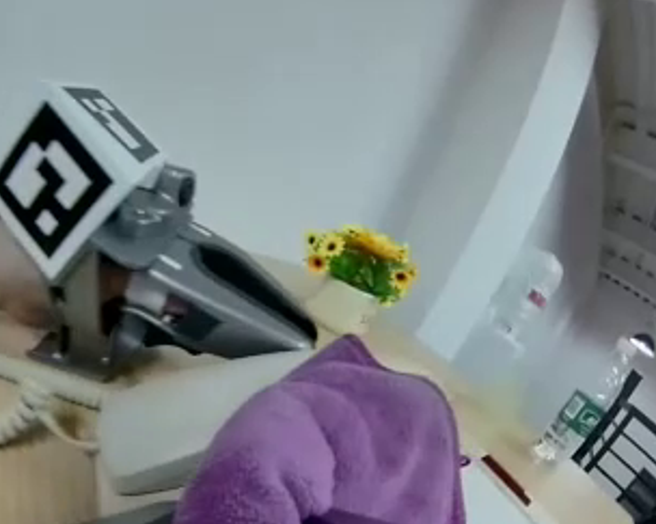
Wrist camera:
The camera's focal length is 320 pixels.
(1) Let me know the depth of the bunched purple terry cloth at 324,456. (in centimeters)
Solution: It's about 9.3 centimeters away.
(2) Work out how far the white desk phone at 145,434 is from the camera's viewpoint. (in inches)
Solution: Estimated at 3.9 inches.
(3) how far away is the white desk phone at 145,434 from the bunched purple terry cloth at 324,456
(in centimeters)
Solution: They're about 7.1 centimeters apart.
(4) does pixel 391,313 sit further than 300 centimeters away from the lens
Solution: No
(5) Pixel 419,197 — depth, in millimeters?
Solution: About 1310 millimeters.
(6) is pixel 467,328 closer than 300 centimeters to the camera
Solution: Yes
